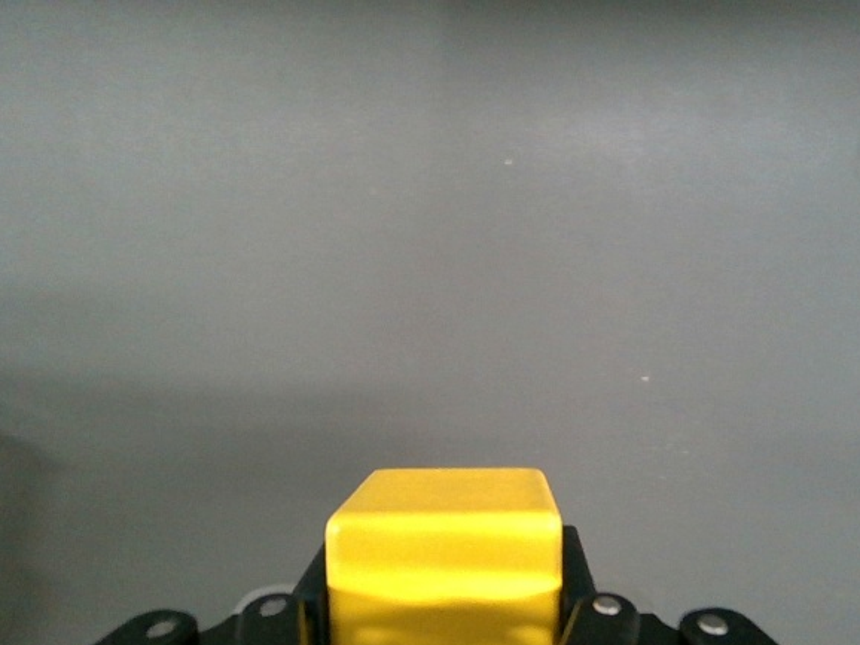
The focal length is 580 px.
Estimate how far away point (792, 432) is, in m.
0.55
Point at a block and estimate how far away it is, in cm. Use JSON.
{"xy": [444, 574], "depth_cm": 12.0}
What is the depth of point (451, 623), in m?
0.12
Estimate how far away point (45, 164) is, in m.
0.51
